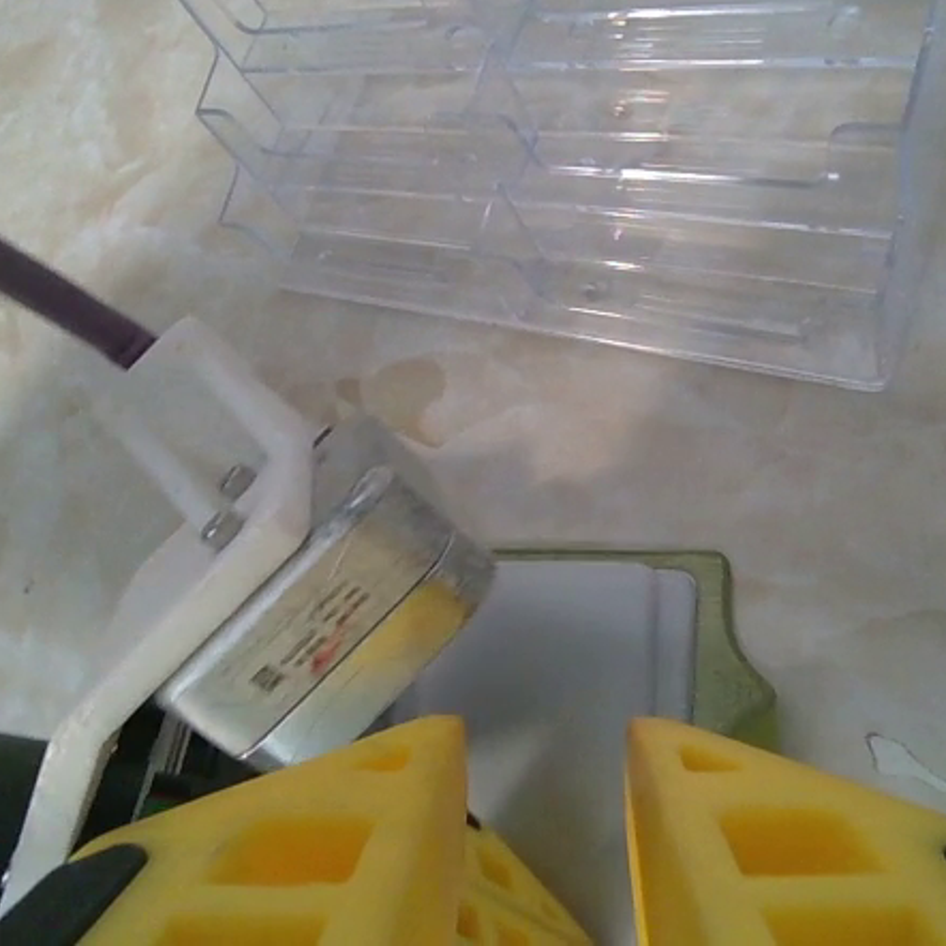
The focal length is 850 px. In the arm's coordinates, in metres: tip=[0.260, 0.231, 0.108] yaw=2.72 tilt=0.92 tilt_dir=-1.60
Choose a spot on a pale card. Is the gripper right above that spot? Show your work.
Pale card: pixel (561, 690)
Spot straight below the gripper: (753, 764)
Gap right in the image ~ -0.042 m
Gap up in the image ~ 0.017 m
Image right, in the arm's axes = (cos(yaw), sin(yaw)) = (cos(2.72), sin(2.72)) = (-0.912, 0.409)
Image up, in the arm's axes = (-sin(yaw), cos(yaw)) = (-0.409, -0.912)
Move = gap right * image right + gap up * image up = -0.042 * (-0.912, 0.409) + 0.017 * (-0.409, -0.912) = (0.031, -0.033) m
Goal = tip + move = (0.260, 0.231) + (0.031, -0.033) = (0.291, 0.198) m
Length of the move = sqrt(0.031**2 + (-0.033)**2) = 0.045 m
Lined up (within 0.02 m)? 0.045 >= 0.02, so no
